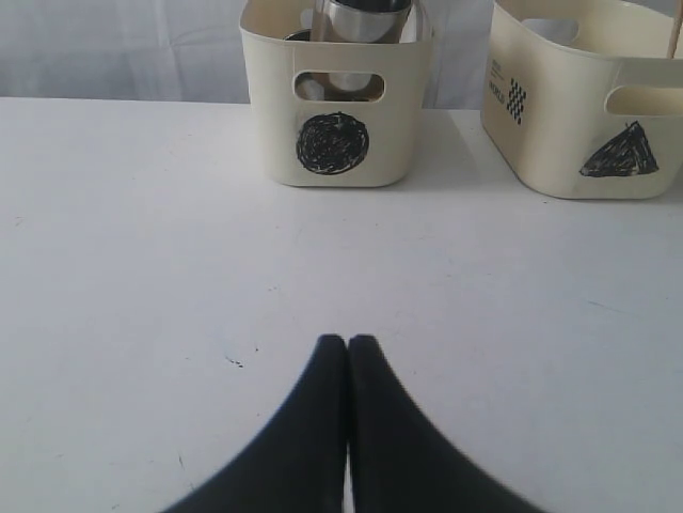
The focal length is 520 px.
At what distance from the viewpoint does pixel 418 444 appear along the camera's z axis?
7.5 centimetres

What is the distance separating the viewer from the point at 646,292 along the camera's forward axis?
407 millimetres

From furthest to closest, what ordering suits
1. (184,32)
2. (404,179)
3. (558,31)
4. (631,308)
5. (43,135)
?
(184,32) → (558,31) → (43,135) → (404,179) → (631,308)

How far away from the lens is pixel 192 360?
1.086 ft

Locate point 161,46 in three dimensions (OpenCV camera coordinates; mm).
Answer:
(-245, -257, 729)

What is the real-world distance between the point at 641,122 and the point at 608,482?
0.310 meters

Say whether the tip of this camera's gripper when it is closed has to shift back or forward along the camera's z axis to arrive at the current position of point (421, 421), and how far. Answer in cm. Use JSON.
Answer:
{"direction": "back", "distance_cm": 3.8}

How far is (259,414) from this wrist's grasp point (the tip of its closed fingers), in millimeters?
199

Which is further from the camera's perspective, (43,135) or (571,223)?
(43,135)

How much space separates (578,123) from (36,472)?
461 millimetres

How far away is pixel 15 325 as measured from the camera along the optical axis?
1.150 feet

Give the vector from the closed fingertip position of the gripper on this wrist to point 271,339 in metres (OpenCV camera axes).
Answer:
(-0.047, 0.038, 0.228)

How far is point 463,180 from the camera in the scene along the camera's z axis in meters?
0.542

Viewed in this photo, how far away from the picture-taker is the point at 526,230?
472mm

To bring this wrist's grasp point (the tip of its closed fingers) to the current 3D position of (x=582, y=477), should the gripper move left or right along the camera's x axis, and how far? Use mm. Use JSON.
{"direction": "right", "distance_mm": 124}

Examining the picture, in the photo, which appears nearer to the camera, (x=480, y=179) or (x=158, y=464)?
(x=158, y=464)

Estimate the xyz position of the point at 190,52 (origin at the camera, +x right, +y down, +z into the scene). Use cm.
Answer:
(-20.7, -25.0, 73.4)

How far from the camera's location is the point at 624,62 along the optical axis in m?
0.418

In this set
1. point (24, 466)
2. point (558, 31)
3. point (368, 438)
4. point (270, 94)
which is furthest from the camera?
point (558, 31)

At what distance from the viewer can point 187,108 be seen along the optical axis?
2.209 feet

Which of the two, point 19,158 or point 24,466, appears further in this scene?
point 19,158

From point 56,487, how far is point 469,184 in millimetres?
424

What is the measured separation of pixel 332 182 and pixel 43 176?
0.283 m

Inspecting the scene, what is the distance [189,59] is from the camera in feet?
2.424

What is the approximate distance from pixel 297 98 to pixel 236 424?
0.274 metres

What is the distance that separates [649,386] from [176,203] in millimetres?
397

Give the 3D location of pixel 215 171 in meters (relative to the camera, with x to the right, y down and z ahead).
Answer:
(-0.128, -0.063, 0.540)
